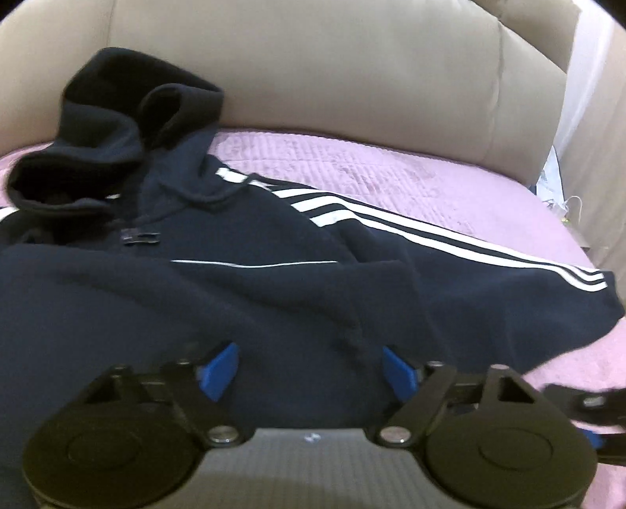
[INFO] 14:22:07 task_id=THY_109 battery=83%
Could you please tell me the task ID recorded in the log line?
THY_109
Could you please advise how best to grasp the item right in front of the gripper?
Gently pinch a fold of fabric.
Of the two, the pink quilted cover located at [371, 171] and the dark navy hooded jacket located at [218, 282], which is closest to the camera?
the dark navy hooded jacket
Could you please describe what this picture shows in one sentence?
A dark navy jacket with white stripes along its sleeve lies on a bed with a pinkish-purple cover and a beige padded headboard, with a black and blue gripper in the foreground.
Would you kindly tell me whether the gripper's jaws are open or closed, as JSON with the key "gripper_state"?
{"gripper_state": "open"}
